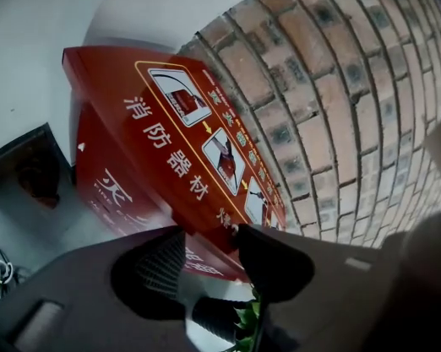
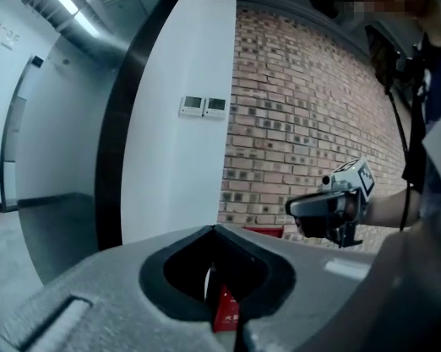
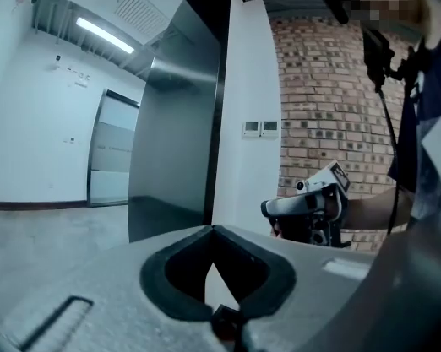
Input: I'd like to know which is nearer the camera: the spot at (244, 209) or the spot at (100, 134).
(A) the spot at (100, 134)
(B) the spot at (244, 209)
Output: B
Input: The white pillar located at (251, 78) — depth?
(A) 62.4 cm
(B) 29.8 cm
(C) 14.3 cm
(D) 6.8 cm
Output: A
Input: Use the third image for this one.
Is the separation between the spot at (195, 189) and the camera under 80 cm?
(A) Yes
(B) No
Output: A
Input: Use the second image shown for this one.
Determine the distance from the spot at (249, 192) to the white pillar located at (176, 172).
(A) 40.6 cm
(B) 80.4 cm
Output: A
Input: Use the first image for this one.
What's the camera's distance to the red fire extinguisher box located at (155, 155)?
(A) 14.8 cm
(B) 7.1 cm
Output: B
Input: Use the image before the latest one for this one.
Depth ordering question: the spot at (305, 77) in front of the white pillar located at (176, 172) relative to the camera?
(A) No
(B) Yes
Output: A
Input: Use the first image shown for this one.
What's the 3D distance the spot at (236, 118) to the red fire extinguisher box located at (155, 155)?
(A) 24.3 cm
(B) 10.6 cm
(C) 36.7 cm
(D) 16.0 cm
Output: D
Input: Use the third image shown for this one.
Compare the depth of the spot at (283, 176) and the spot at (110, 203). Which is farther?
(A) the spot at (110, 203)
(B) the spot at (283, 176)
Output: A
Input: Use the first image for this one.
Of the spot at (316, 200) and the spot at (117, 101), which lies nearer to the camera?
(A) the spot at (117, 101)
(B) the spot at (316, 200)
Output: A
